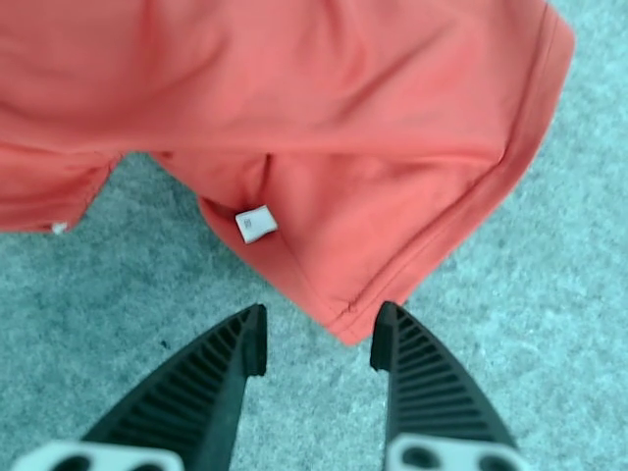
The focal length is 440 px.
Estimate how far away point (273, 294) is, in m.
0.207
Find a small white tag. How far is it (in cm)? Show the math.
Location: (257, 224)
Edges: (251, 210), (262, 236)
Apparent span = sqrt((262 - 251)^2 + (236 - 210)^2) = 28 px
True span ≈ 1.3 cm
Distance from the camera = focal length * true span / apparent span = 440 * 1.3 / 28 = 20.4 cm
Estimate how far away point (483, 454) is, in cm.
7.5
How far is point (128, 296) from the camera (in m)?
0.200
